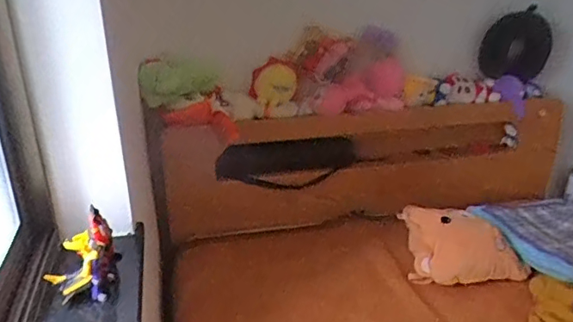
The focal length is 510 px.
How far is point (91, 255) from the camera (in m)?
0.86
